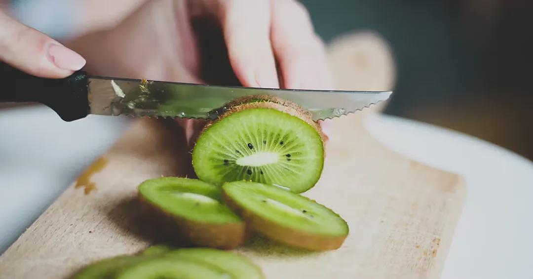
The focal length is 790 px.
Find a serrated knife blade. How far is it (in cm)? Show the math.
Position in the image: (211, 98)
Endpoints: (88, 98), (384, 99)
Span in the image = √((384 - 88)² + (99 - 98)²) = 296 px
True span ≈ 11.3 cm
Depth = focal length × true span / span in the image = 790 × 11.3 / 296 = 30.2 cm
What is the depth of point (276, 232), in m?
0.259
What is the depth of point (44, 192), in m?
0.321
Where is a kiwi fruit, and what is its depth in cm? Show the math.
Position in the image: (260, 145)
Endpoints: (194, 145), (323, 146)
Span in the image = √((323 - 194)² + (146 - 145)²) = 129 px
True span ≈ 4.7 cm
Depth = focal length × true span / span in the image = 790 × 4.7 / 129 = 28.8 cm
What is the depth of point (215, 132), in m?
0.284
